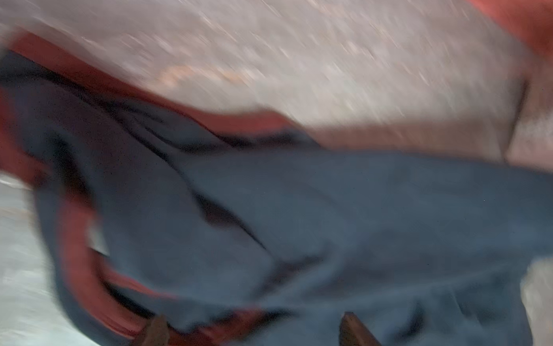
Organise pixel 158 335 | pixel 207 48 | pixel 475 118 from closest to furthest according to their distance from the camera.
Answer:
1. pixel 158 335
2. pixel 207 48
3. pixel 475 118

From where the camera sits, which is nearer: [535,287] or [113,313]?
[113,313]

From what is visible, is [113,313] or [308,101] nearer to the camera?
[113,313]

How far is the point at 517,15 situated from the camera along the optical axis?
1.634ft

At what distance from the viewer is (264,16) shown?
0.932ft

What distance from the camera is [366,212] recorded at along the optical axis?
10.28 inches

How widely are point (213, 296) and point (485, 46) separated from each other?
54.9cm

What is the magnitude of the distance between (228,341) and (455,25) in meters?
0.51

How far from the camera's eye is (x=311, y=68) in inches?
12.03

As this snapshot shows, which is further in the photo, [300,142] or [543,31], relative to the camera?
[543,31]

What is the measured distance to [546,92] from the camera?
46.3 cm

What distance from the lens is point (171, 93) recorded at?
23.2cm

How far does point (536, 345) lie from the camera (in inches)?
17.95

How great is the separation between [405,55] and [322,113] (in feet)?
0.54

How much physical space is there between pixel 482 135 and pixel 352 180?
1.025ft

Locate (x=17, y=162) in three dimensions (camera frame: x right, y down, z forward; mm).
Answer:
(-173, -6, 162)

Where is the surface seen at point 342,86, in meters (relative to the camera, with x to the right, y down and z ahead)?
(0.077, -0.095, 0.324)

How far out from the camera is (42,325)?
17.5 centimetres

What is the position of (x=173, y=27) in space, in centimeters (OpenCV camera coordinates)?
(-9.5, -12.5, 23.9)

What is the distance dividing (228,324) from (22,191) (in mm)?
188

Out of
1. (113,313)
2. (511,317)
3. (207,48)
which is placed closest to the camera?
(113,313)

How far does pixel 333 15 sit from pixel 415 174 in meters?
0.20

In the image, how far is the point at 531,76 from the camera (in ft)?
1.72
